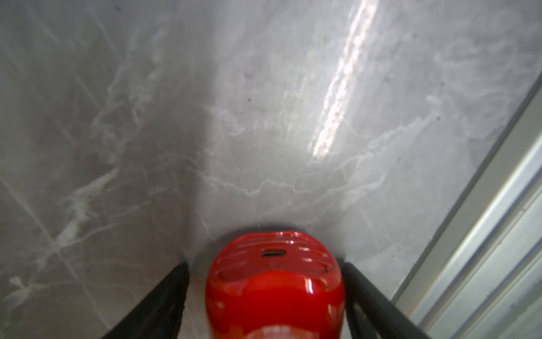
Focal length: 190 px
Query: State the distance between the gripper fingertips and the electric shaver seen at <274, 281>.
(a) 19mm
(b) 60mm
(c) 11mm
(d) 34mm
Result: (d)
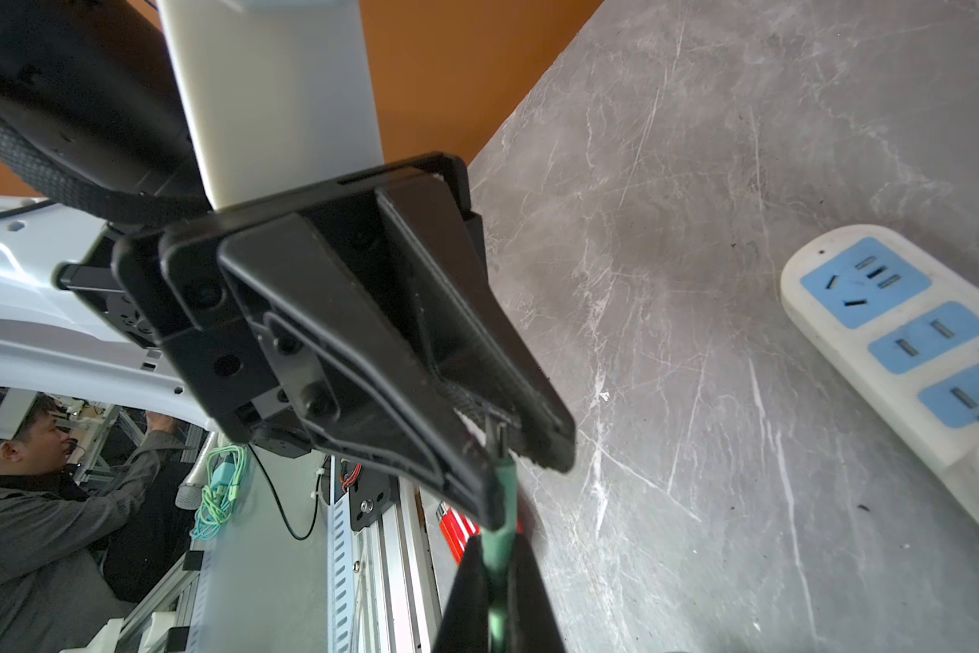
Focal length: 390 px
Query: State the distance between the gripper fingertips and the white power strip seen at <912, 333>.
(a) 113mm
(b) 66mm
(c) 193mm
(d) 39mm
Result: (c)
